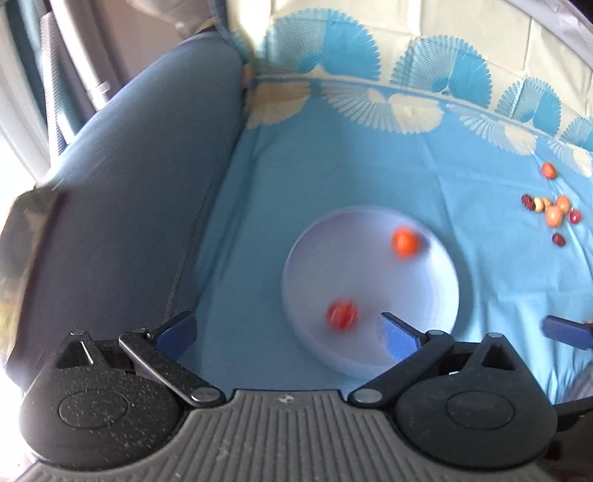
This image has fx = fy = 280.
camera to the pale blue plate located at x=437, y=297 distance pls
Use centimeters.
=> The depth is 27.0 centimeters.
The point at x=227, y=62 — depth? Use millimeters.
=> It's about 412 millimeters away.
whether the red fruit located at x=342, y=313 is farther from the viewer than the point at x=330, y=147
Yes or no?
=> no
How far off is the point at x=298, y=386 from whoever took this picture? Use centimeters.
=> It's 23.5 centimeters away.
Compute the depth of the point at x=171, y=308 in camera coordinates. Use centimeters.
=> Depth: 24.1 centimeters.
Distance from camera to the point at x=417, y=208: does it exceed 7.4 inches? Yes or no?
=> yes
